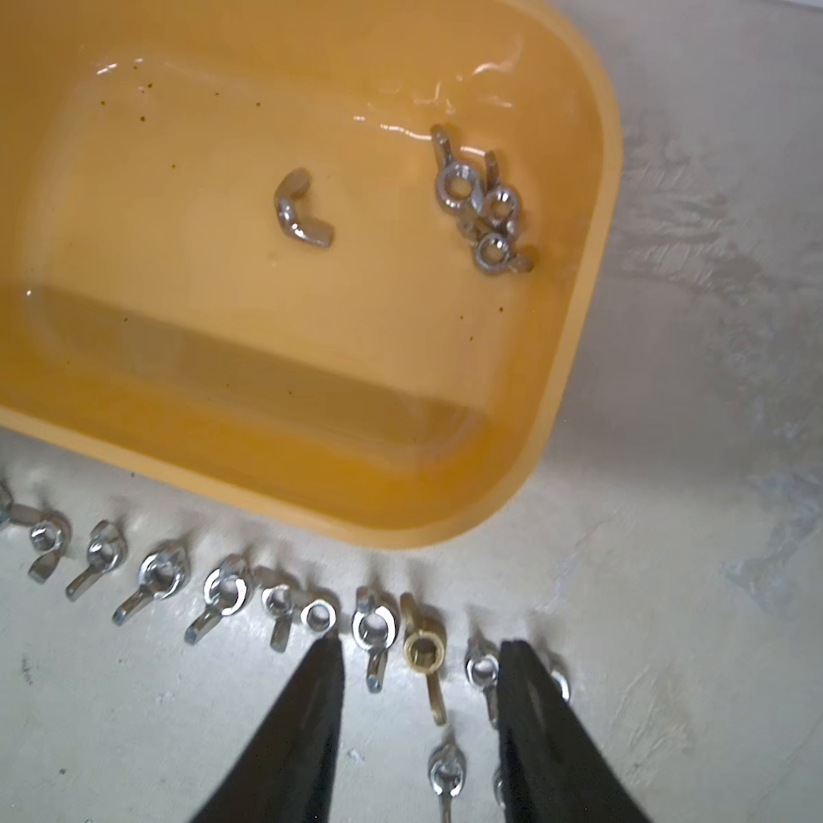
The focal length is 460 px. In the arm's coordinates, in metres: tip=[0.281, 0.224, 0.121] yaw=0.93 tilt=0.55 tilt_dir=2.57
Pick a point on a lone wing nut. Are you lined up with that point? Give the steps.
Lone wing nut: pixel (290, 216)
Where the gripper would land: (433, 551)
Error right in the picture ≈ -0.063 m
Error up in the picture ≈ 0.139 m
Picture right, in the arm's axes = (cos(yaw), sin(yaw)) = (cos(0.93), sin(0.93)) = (0.598, 0.802)
Picture up, in the arm's axes = (-sin(yaw), cos(yaw)) = (-0.802, 0.598)
Move = error right · picture right + error up · picture up = -0.063 · (0.598, 0.802) + 0.139 · (-0.802, 0.598) = (-0.149, 0.033) m
New position = tip + move = (0.281, 0.224) + (-0.149, 0.033) = (0.132, 0.257) m
Length of the move = √((-0.149)² + 0.033²) = 0.153 m
Lined up (within 0.02 m)? 0.153 ≥ 0.02, so no
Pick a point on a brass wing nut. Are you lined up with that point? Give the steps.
Brass wing nut: pixel (419, 653)
Where the gripper would land: (433, 551)
Error right in the picture ≈ -0.007 m
Error up in the picture ≈ -0.040 m
Picture right, in the arm's axes = (cos(yaw), sin(yaw)) = (cos(0.93), sin(0.93)) = (0.598, 0.802)
Picture up, in the arm's axes = (-sin(yaw), cos(yaw)) = (-0.802, 0.598)
Move = error right · picture right + error up · picture up = -0.007 · (0.598, 0.802) + (-0.040) · (-0.802, 0.598) = (0.028, -0.030) m
New position = tip + move = (0.281, 0.224) + (0.028, -0.030) = (0.309, 0.194) m
Length of the move = √(0.028² + (-0.030)²) = 0.041 m
Lined up (within 0.02 m)? 0.041 ≥ 0.02, so no
